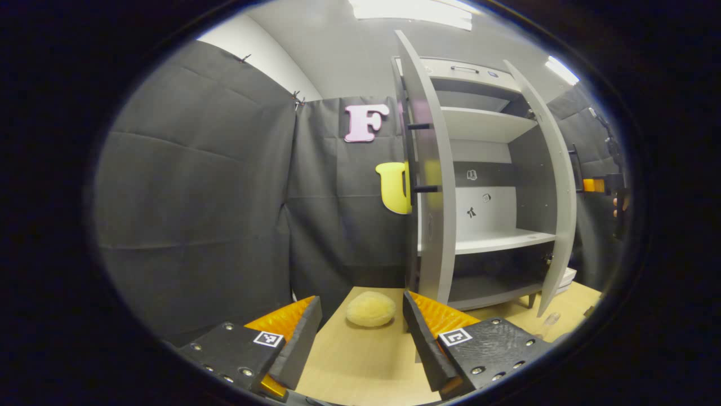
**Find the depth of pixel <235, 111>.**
The depth is 0.600m.

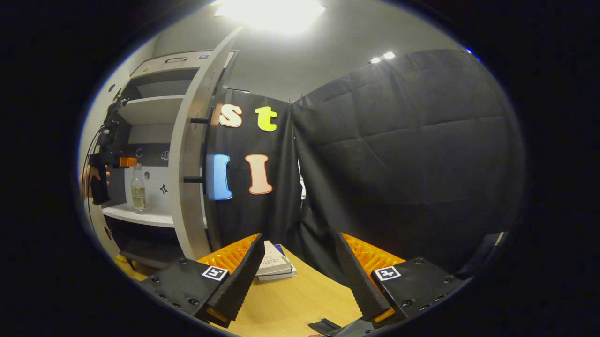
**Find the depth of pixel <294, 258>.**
The depth is 0.670m.

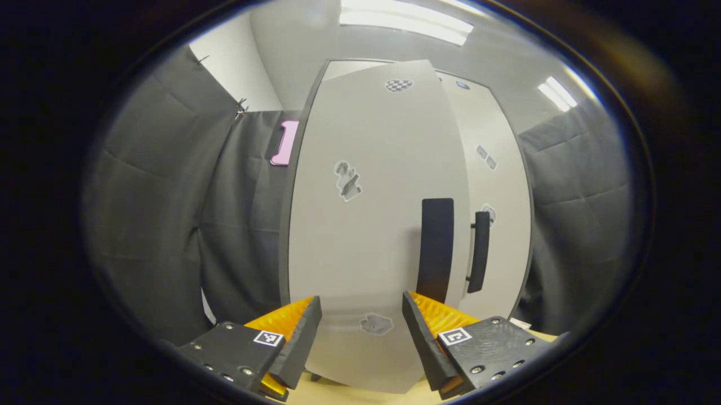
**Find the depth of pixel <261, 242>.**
The depth is 0.721m.

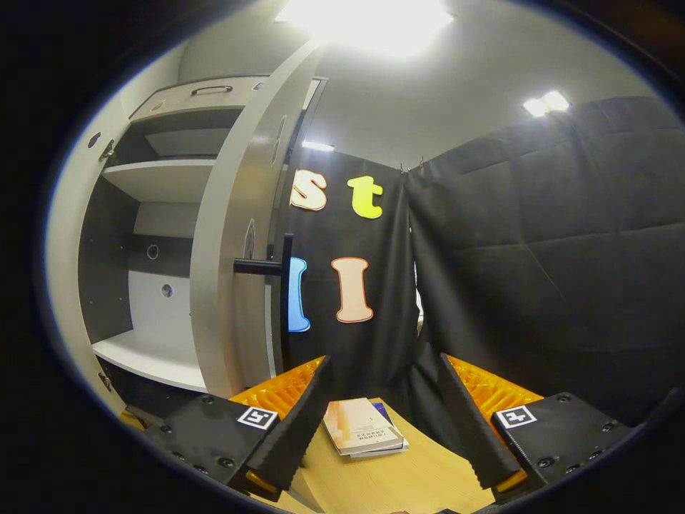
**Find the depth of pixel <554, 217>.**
The depth is 0.429m.

